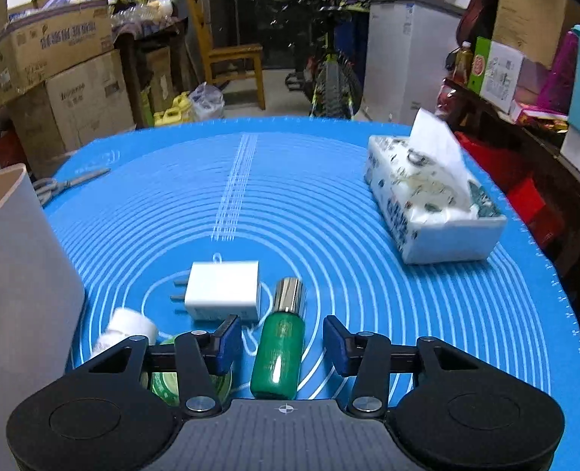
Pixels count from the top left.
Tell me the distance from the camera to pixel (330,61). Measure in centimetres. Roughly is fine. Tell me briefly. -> Close to 88 centimetres.
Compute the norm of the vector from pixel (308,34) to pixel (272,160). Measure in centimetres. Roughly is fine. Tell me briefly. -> Just about 279 centimetres.
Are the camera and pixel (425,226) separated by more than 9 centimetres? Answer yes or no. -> yes
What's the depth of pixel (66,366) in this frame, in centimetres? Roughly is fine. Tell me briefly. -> Roughly 14 centimetres from the viewpoint.
